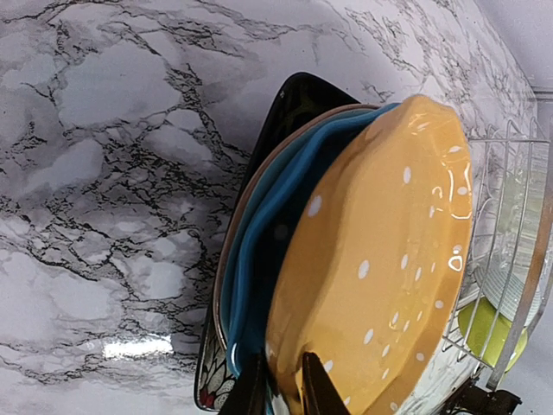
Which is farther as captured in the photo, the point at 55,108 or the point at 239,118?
the point at 239,118

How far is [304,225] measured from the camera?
3.18 inches

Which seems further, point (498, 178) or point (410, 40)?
point (498, 178)

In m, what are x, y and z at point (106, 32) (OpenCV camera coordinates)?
(-0.082, -0.084, 0.101)

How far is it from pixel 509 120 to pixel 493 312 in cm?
31.9

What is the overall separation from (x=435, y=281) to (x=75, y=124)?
0.240m

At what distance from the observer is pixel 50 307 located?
0.108 m

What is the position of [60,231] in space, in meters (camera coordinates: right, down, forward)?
(-0.102, 0.008, 0.108)

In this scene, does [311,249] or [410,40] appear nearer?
[311,249]

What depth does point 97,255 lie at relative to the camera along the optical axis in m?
0.119

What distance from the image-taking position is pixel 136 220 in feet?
0.417

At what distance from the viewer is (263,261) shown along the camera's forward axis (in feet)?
0.343

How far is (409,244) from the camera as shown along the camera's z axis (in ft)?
0.476

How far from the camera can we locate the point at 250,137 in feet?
0.492

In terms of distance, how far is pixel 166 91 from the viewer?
0.123 meters

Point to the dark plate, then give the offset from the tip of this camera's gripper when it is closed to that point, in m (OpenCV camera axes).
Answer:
(295, 97), offset (0.006, -0.108, 0.037)

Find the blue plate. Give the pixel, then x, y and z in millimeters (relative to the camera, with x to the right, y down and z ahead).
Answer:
(259, 233), at (-8, 7, 101)

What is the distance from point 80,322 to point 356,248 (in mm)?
138

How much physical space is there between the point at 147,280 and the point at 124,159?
6.1cm
